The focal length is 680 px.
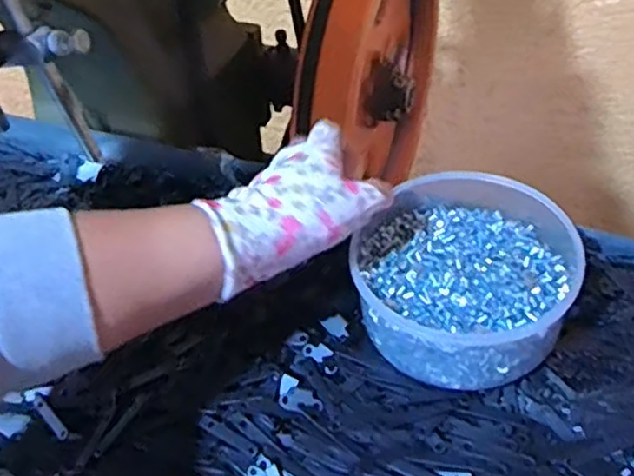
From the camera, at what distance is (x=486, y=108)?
4.359ft

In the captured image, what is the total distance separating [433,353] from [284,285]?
140 mm

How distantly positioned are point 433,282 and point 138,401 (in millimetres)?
219

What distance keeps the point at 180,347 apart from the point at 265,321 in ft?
0.213

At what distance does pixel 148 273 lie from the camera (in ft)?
1.136

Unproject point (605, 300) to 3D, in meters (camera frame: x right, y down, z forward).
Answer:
(0.210, 0.046, 0.491)

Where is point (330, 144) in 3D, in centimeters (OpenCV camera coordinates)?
(0.9, -6.2, 44.7)

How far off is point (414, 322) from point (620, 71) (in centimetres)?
97.6

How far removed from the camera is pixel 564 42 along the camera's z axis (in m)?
1.197

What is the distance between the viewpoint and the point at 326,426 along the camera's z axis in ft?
1.433

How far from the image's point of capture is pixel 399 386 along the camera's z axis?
45.1 centimetres

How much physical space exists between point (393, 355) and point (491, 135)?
1.010 metres

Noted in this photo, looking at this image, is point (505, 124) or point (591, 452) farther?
point (505, 124)

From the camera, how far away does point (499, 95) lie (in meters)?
1.305

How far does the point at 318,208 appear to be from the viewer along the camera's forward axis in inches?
15.57

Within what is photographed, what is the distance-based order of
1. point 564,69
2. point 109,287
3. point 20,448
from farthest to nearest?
point 564,69 → point 20,448 → point 109,287

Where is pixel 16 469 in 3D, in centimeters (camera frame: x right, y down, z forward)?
(-20.6, 15.8, 46.3)

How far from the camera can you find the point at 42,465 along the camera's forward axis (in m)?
0.460

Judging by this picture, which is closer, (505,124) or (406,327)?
(406,327)

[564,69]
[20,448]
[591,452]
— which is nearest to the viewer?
[591,452]

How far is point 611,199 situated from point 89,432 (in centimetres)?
122.7

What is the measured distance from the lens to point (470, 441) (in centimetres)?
42.6

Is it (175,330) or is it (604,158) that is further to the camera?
(604,158)
